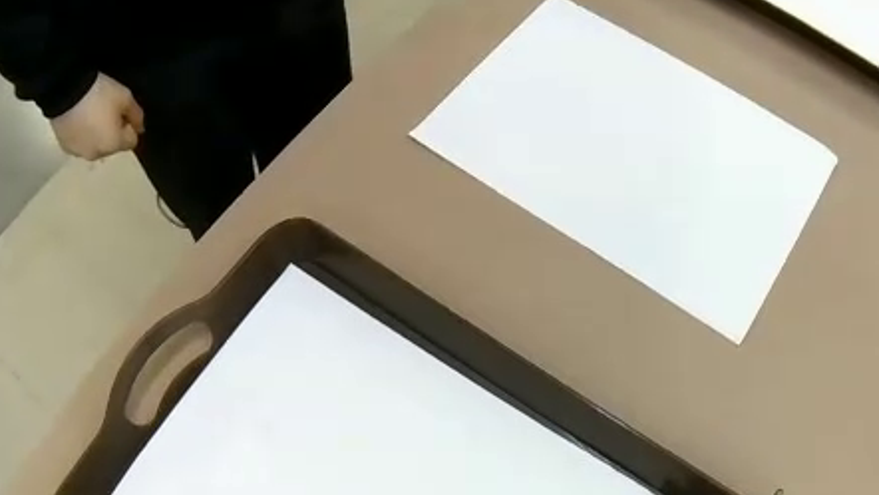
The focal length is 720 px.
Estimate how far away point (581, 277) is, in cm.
51.4
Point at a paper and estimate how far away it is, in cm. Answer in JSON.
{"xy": [691, 187], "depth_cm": 55.3}
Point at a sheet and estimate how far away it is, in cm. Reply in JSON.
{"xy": [319, 416], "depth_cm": 45.3}
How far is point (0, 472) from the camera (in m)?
1.208
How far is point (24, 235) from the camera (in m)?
1.413
